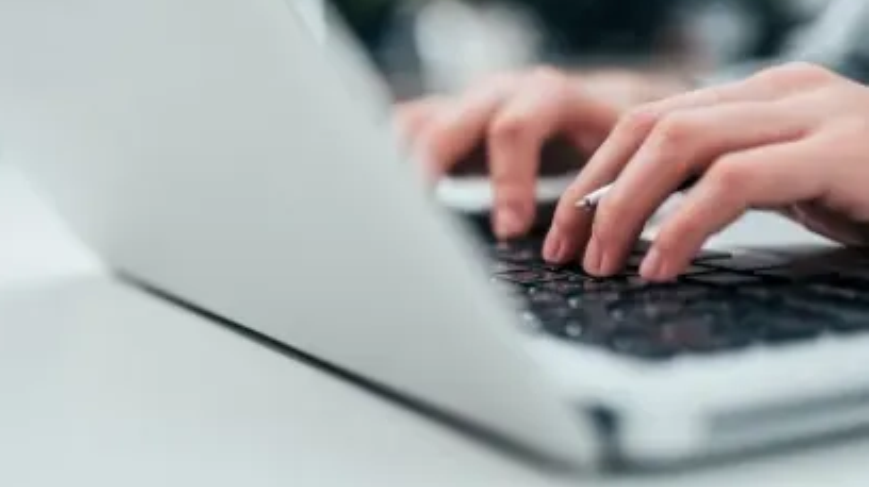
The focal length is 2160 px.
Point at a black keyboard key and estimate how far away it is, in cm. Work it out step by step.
Pixel: (742, 262)
Edge pixels: (697, 262), (786, 262)
Size in the image = 786 - 697 = 89 px
Physical size ≈ 2.4 cm
Distance = focal length * physical size / size in the image = 2160 * 2.4 / 89 = 58.2 cm
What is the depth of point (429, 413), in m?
0.51
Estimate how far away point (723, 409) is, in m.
0.45
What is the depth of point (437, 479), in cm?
47.2
